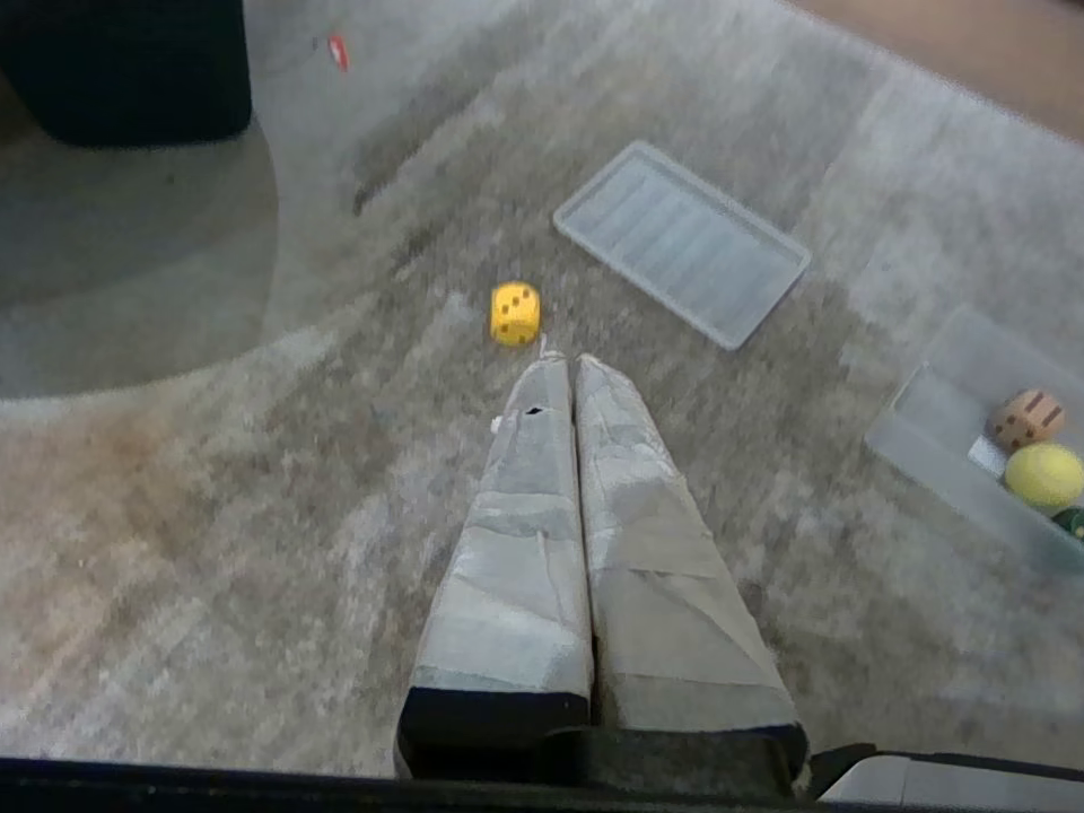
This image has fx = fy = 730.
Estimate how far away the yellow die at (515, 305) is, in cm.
76.5
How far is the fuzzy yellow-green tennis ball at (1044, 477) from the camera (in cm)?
71.9
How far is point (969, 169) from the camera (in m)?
0.962
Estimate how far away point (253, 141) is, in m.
0.897
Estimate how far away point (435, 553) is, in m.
0.693
